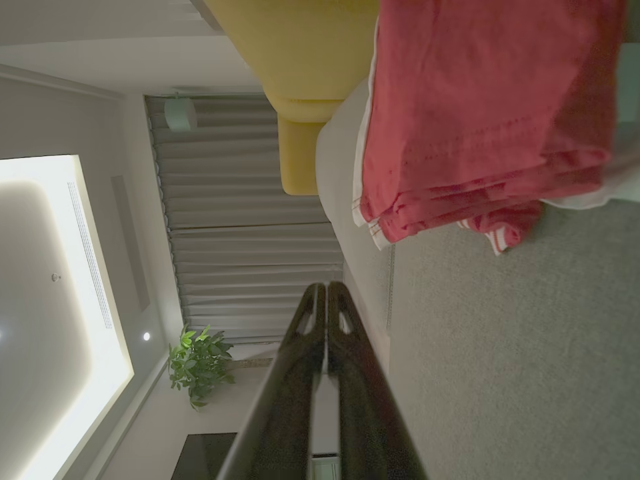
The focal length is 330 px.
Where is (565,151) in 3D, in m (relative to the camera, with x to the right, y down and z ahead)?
(0.070, -0.025, 0.094)

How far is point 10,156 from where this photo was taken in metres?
2.131

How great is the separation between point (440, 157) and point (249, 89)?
3519 millimetres

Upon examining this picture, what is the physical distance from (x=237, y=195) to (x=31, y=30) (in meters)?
2.264

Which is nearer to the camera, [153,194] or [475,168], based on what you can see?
[475,168]

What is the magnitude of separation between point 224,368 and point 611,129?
385.8 centimetres

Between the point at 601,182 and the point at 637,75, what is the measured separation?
0.122 ft

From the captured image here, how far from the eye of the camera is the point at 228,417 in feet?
10.034

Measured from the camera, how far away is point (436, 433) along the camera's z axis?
0.257 meters

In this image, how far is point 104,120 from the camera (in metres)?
3.170

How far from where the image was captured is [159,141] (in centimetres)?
356.6

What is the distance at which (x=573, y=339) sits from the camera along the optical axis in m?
0.133

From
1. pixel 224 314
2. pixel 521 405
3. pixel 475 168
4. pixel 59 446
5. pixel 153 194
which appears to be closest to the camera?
pixel 475 168

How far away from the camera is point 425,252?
286 mm

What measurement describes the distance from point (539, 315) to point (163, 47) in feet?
7.020

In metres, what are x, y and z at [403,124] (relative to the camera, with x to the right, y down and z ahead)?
(0.037, -0.052, 0.151)

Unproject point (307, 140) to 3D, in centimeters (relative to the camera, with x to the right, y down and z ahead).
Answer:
(-10.4, -79.9, 272.1)

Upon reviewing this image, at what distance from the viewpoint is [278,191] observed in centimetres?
372.7

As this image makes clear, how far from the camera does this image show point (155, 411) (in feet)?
10.389

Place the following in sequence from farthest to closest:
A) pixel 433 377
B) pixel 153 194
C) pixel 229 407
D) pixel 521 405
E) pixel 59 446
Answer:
pixel 153 194 > pixel 229 407 > pixel 59 446 > pixel 433 377 > pixel 521 405

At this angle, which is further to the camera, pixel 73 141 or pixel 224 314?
pixel 224 314

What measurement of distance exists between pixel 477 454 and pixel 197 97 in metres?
3.876

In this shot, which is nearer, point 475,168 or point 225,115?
point 475,168
